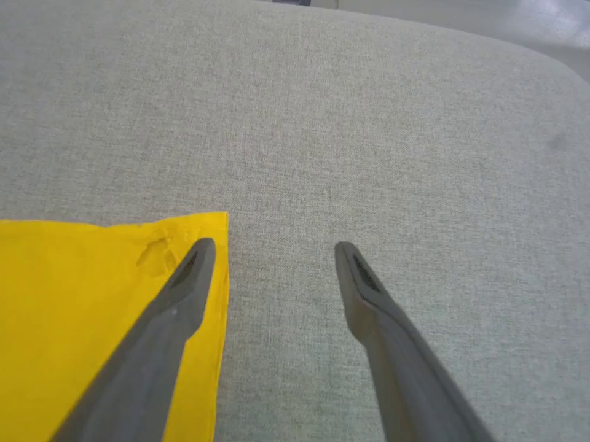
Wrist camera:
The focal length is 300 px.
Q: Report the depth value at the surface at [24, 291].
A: 117 millimetres
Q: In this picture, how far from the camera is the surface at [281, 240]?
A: 149 millimetres
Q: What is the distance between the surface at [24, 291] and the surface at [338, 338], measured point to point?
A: 140 millimetres
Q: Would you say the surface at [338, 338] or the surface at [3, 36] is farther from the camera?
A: the surface at [3, 36]
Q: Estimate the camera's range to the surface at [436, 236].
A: 166 millimetres
